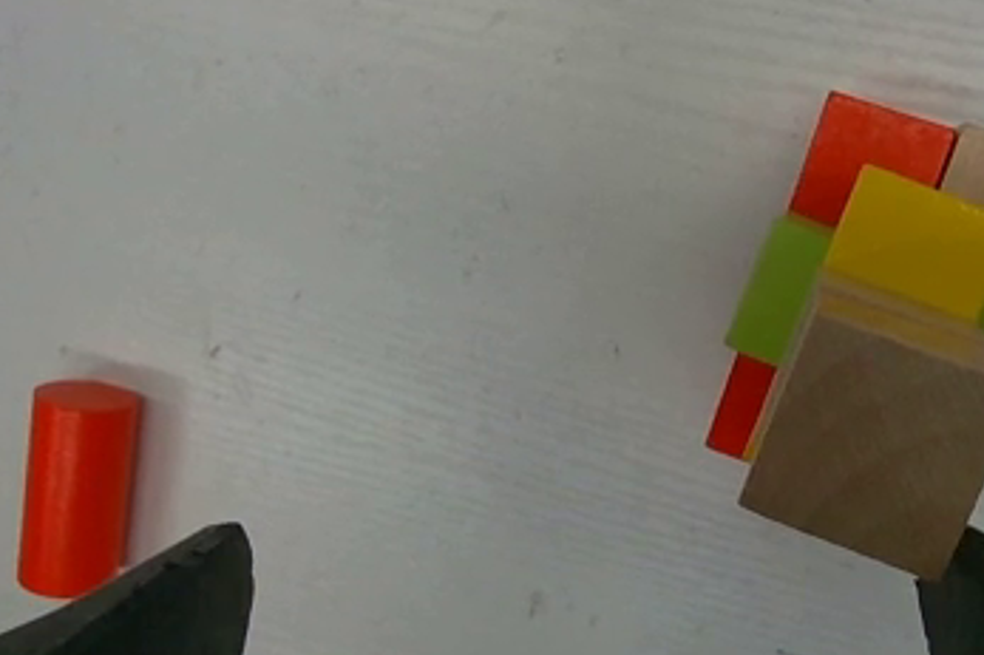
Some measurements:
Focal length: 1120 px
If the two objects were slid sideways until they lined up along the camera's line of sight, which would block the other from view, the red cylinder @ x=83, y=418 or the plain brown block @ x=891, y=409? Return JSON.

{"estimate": "the plain brown block"}

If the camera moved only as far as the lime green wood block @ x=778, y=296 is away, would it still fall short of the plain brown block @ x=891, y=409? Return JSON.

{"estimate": "no"}

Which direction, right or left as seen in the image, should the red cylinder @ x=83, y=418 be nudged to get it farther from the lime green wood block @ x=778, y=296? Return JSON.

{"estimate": "left"}

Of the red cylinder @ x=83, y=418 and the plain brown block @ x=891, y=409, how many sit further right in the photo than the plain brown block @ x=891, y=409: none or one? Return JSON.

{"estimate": "none"}

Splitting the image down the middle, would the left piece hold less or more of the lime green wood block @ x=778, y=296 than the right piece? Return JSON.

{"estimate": "less"}

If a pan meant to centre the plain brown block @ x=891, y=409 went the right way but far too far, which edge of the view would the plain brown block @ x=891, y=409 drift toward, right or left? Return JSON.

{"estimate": "left"}

